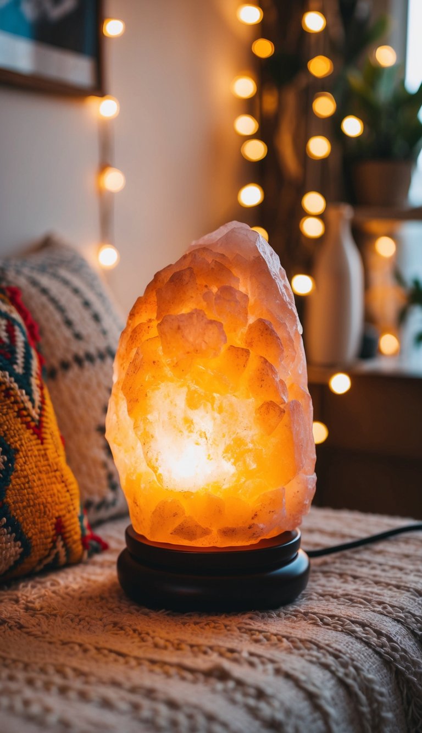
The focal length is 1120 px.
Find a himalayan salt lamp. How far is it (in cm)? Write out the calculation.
Position in the image: (212, 422)
Opposite edges: (206, 606), (226, 225)
Size in pixels = sqrt((226 - 206)**2 + (606 - 225)**2) = 382 px
Actual size ~ 24.5 cm
Distance = focal length * actual size / size in pixels = 1120 * 24.5 / 382 = 71.8 cm
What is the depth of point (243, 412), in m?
0.71
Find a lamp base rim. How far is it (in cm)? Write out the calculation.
Position in the image: (215, 580)
Opposite edges: (118, 578), (307, 578)
Size in pixels = 307 - 118 = 189 px
Actual size ~ 12.3 cm
Distance = focal length * actual size / size in pixels = 1120 * 12.3 / 189 = 72.9 cm
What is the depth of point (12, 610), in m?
0.74
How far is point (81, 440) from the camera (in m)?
0.88
